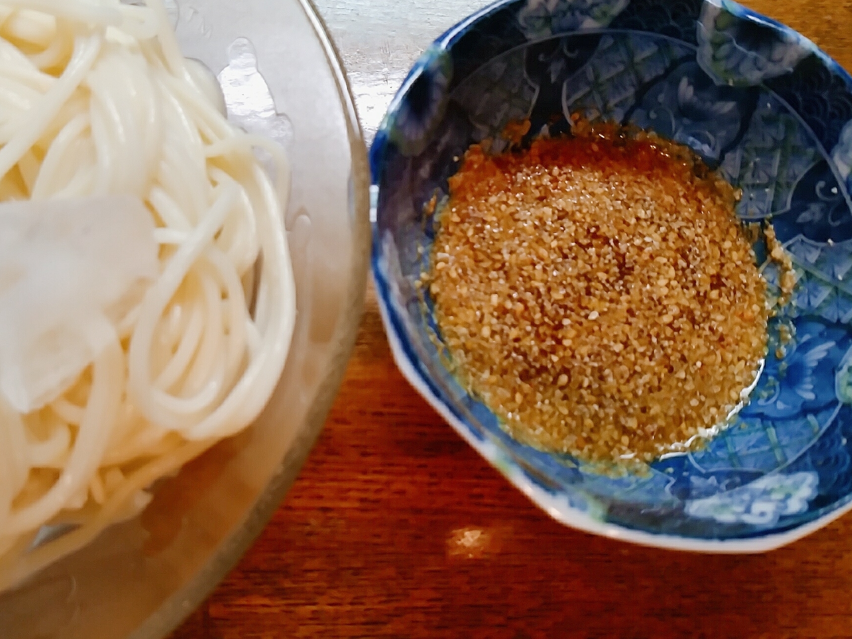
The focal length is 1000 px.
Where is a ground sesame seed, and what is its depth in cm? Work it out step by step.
Position in the image: (607, 294)
Opposite edges: (459, 173), (734, 405)
Size in pixels = √((734 - 459)² + (405 - 173)²) = 360 px
True size ≈ 7.6 cm
Depth = focal length × true size / size in pixels = 1000 × 7.6 / 360 = 21.1 cm
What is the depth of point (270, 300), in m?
0.181
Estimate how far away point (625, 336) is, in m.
0.206
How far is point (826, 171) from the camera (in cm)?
21.2
